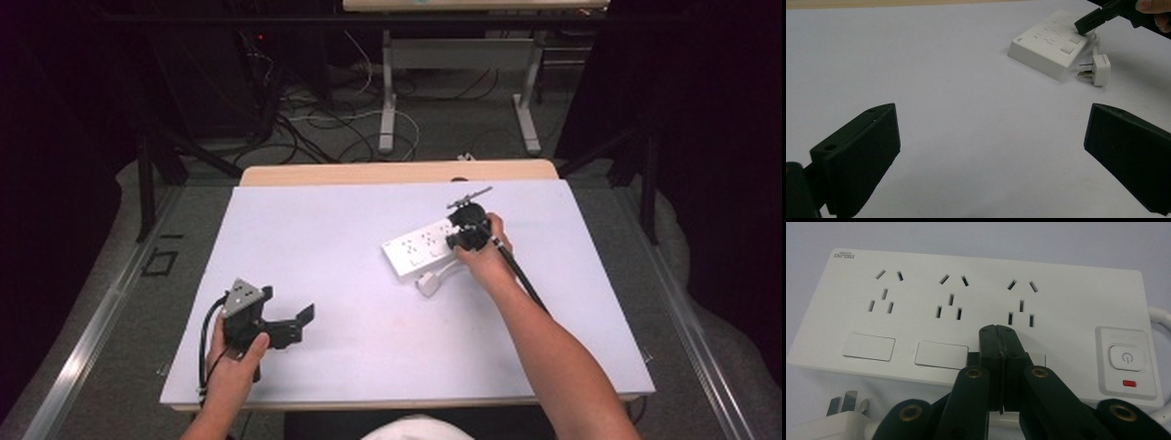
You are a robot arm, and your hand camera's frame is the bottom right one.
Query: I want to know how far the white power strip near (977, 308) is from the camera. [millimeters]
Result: I'd say 122mm.
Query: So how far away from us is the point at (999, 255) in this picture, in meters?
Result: Depth: 0.165m.
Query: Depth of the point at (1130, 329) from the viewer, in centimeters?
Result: 11.3cm from the camera.
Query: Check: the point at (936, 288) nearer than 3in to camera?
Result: No
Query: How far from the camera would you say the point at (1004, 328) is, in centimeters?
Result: Estimated at 9.8cm.
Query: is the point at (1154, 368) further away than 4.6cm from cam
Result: Yes
